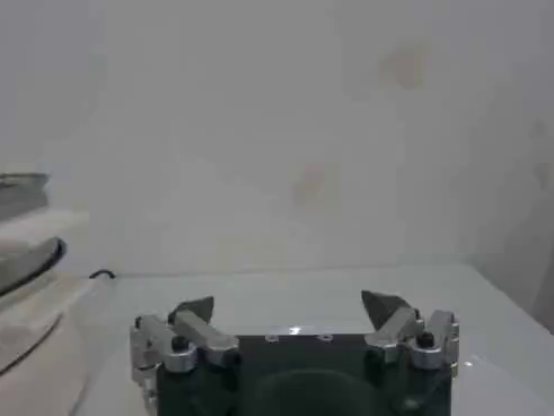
Give the 3D distance separating the surface at (349, 288) and the surface at (345, 249).
A. 89 mm
B. 145 mm
A
i need the depth for the surface at (345, 249)
A. 358 mm
B. 631 mm
B
What's the length of the vector from the surface at (182, 161) to the surface at (17, 230)?
A. 183 mm
B. 45 mm
C. 91 mm
D. 366 mm
D
The surface at (17, 230) and the surface at (432, 201): which is further from the camera?
A. the surface at (17, 230)
B. the surface at (432, 201)
B
Range to the surface at (478, 231)?
A. 2193 mm
B. 939 mm
C. 1434 mm
D. 614 mm
D
What depth does the camera see the surface at (349, 288) at?
A. 1552 mm
B. 336 mm
C. 559 mm
D. 932 mm
C
Tell me how far into the scene the surface at (182, 161) sits, measured from the camera.
A. 146 mm
B. 297 mm
C. 1230 mm
D. 604 mm
D
Using depth, how far is the surface at (271, 289) from the surface at (478, 231)?
A. 359 mm
B. 88 mm
C. 178 mm
A
